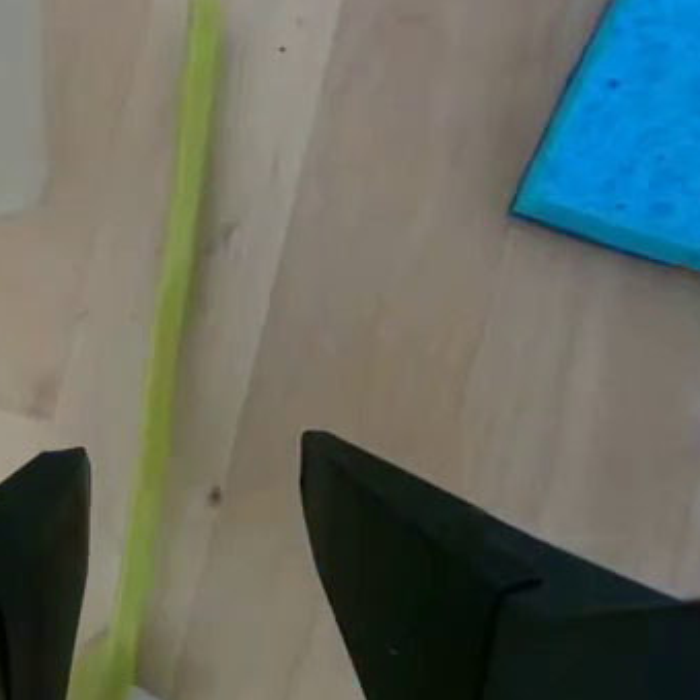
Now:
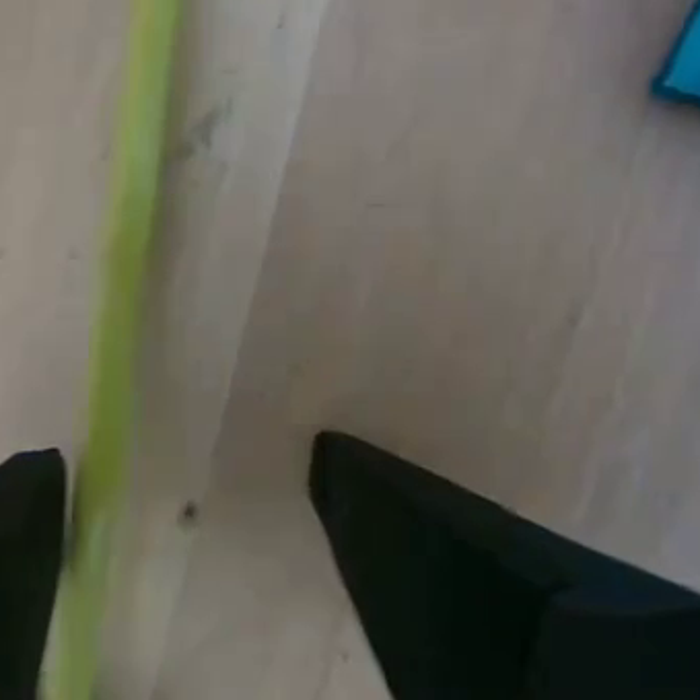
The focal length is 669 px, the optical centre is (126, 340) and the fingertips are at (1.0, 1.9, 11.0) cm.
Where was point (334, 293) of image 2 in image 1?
[312, 345]
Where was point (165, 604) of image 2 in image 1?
[195, 567]
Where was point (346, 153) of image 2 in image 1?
[319, 252]
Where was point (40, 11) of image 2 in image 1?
[117, 160]
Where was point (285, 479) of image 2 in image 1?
[282, 472]
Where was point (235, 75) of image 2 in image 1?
[245, 199]
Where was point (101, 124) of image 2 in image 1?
[156, 232]
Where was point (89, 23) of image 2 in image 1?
[149, 169]
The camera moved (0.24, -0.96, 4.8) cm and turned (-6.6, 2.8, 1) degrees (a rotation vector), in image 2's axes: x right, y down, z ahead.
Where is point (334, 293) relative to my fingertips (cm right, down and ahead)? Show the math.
Same point in image 1: (312, 345)
Lens distortion: small
Without the rotation = (312, 345) rotated by (6.6, -2.8, -1) degrees = (278, 265)
Disparity in x = 278 − 334 = -56 px
Pixels from centre = 278 − 126 = 152 px
Depth = (focal length × move right − pixels from centre × move ahead) ÷ disparity = (669 × 0.24 − 152 × 4.8) ÷ (-56) = (160.56 − 729.6) ÷ (-56) = -569.04 ÷ (-56) = 10.2 cm
Right of the camera = (x − centre x) × depth ÷ focal length = (334 − 126) × 10.2 ÷ 669 = 3.2 cm
Down from the camera = (y − centre y) × depth ÷ focal length = (293 − 340) × 10.2 ÷ 669 = -0.7 cm
From the fingertips = (right, down, depth) − fingertips = (3.2, -0.7, 10.2) − (1.0, 1.9, 11.0) = (2.2, -2.6, -0.8) cm
Would the fingertips close on that exact spot? no
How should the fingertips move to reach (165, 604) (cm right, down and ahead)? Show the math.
Same point in image 1: (195, 567)
Lens distortion: small
Without the rotation = (195, 567) rotated by (6.6, -2.8, -1) degrees = (164, 482)
Disparity in y = 482 − 604 = -122 px
Pixels from centre = 482 − 340 = 142 px
Depth = (focal length × move down − pixels from centre × move ahead) ÷ disparity = (669 × (-0.96) − 142 × 4.8) ÷ (-122) = (-642.24 − 681.6) ÷ (-122) = -1323.84 ÷ (-122) = 10.9 cm
Right of the camera = (x − centre x) × depth ÷ focal length = (165 − 126) × 10.9 ÷ 669 = 0.6 cm
Down from the camera = (y − centre y) × depth ÷ focal length = (604 − 340) × 10.9 ÷ 669 = 4.3 cm
From the fingertips = (right, down, depth) − fingertips = (0.6, 4.3, 10.9) − (1.0, 1.9, 11.0) = (-0.4, 2.4, -0.1) cm
Would the fingertips close on that exact spot? no
